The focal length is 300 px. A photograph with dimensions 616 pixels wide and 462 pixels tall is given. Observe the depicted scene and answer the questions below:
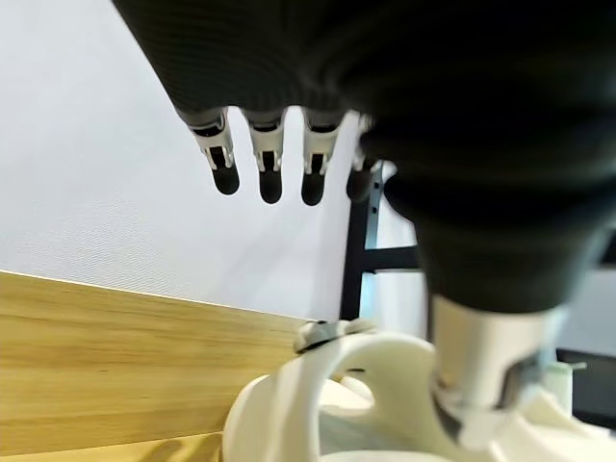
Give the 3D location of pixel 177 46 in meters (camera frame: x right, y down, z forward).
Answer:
(-0.028, -0.041, 0.061)

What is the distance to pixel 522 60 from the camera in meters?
0.04

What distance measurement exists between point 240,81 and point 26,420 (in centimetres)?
12.6

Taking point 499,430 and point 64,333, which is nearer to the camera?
point 499,430

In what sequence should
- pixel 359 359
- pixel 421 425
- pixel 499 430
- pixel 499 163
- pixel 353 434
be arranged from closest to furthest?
pixel 499 163, pixel 499 430, pixel 421 425, pixel 359 359, pixel 353 434

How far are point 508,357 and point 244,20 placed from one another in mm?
75

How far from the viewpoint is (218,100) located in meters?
0.07

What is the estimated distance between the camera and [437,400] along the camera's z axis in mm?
66

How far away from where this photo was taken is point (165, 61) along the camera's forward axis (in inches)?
2.57

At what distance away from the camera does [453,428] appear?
2.63 inches

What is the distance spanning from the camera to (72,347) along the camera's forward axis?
110 mm

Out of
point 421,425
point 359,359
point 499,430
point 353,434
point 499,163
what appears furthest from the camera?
point 353,434

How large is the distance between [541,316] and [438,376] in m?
0.03

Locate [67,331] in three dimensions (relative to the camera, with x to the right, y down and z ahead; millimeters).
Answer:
(-89, 30, 109)

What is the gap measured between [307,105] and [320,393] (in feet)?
0.31

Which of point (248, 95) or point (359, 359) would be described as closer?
point (248, 95)

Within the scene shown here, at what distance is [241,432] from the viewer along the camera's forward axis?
0.13 m

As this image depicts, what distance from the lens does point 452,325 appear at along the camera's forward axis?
0.174 feet

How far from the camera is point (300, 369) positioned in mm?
117

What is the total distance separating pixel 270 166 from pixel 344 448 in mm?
138

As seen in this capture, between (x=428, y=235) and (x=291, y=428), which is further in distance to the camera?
(x=291, y=428)

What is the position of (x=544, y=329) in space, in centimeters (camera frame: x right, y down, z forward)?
(3.7, 1.3, 4.8)
